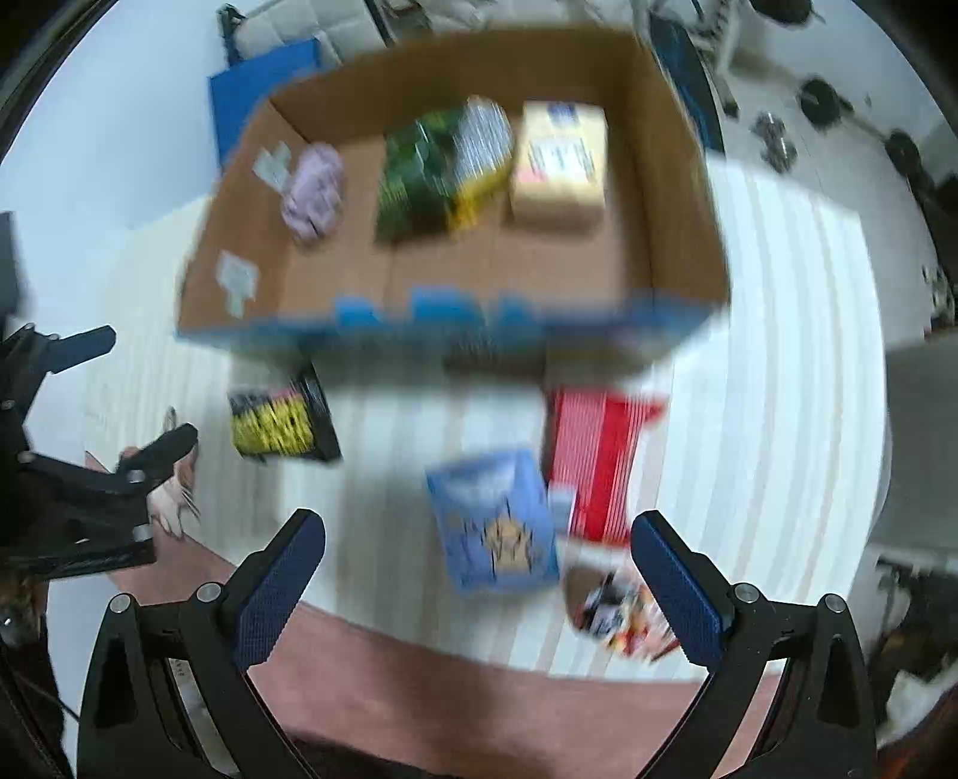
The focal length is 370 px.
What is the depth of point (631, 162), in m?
0.223
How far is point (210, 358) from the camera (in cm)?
31.7
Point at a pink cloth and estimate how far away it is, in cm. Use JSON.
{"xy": [314, 190], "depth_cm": 24.8}
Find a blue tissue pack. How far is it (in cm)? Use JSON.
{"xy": [497, 531], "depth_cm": 21.7}
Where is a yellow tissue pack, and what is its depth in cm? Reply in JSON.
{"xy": [557, 187], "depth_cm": 20.2}
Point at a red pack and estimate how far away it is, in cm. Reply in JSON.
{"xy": [597, 425], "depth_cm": 21.3}
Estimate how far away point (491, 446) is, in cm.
24.3
